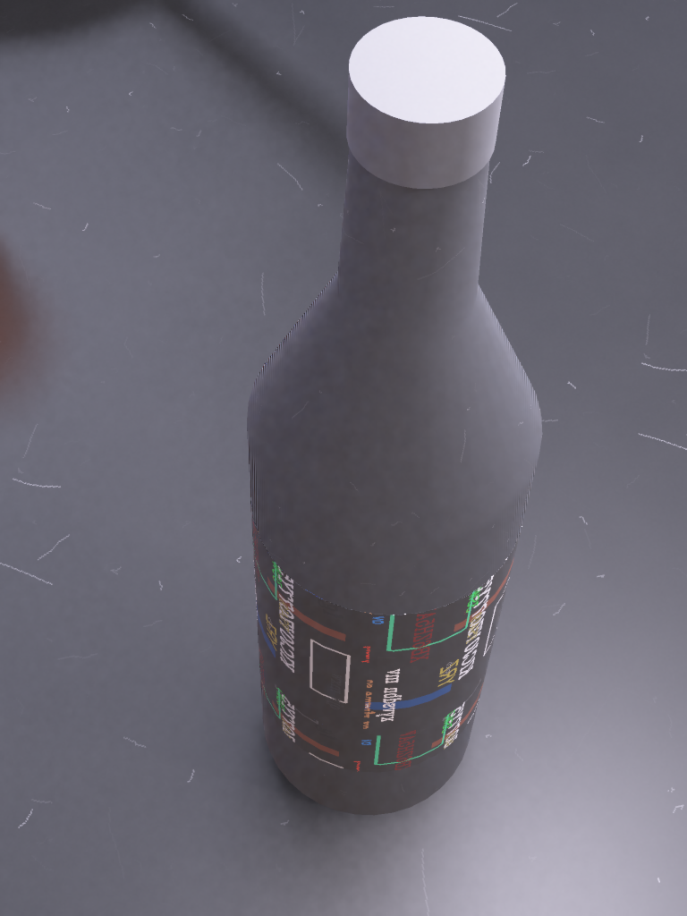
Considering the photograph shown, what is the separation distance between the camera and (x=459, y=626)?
39.7 centimetres

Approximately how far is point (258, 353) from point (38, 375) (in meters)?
0.093

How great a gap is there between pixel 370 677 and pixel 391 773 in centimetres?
7.4

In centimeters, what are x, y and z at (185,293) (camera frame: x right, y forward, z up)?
(-6.9, 63.4, 7.2)

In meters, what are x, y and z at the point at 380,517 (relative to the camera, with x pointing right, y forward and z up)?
(0.009, 0.345, -0.014)

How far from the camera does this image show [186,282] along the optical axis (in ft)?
2.092

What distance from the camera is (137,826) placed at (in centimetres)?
50.0

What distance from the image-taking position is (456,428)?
0.335 meters

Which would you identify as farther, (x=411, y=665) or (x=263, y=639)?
(x=263, y=639)

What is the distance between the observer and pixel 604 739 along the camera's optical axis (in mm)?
522

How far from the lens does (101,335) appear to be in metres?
0.620

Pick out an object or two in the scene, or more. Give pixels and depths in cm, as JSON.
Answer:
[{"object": "bottle", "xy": [392, 445], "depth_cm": 33.4}]

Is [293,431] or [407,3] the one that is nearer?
[293,431]

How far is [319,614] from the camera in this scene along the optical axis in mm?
389

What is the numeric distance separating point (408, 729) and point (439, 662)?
43mm

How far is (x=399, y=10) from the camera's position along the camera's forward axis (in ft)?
2.438

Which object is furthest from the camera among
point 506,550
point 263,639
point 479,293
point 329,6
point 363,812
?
point 329,6

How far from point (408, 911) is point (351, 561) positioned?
0.592 feet
